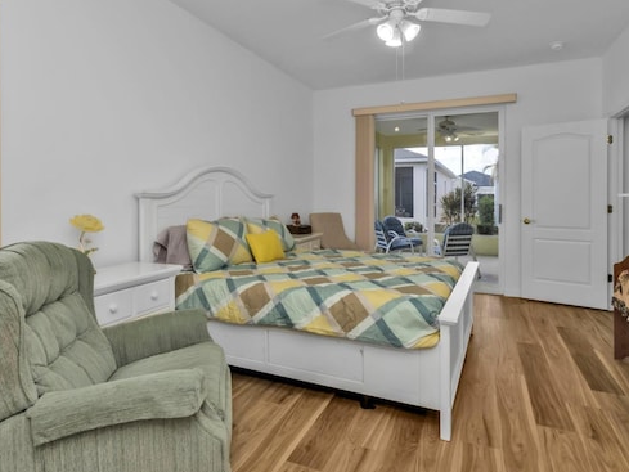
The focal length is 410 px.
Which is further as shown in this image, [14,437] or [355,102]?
[355,102]

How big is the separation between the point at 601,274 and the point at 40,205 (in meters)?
4.81

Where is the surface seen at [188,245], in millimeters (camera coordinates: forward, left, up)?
(2982, 901, -66)

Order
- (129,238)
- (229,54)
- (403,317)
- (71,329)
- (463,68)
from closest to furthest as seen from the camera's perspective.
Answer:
(71,329), (403,317), (129,238), (229,54), (463,68)

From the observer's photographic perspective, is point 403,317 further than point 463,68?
No

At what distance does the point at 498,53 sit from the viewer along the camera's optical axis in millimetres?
4178

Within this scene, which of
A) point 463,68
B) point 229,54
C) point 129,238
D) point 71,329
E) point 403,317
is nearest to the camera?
point 71,329

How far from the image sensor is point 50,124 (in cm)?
237

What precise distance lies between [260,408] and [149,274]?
0.96m

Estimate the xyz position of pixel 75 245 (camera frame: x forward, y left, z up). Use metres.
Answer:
(2.51, 1.43, -0.06)

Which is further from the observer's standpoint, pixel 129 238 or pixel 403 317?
pixel 129 238

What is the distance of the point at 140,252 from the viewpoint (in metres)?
2.94

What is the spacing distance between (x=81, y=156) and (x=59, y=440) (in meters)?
1.90

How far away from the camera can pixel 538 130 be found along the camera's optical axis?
14.4 feet

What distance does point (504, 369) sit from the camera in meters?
2.69

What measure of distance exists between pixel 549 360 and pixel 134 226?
3053 mm

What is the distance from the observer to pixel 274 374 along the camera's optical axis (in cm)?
251

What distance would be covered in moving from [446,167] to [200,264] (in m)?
3.53

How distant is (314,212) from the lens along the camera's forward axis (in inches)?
214

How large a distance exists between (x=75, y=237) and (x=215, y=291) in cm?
89

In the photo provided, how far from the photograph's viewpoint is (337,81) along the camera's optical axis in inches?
204

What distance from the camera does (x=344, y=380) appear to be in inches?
89.0

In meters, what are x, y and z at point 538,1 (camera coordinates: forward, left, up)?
(3.14, -1.71, 1.78)
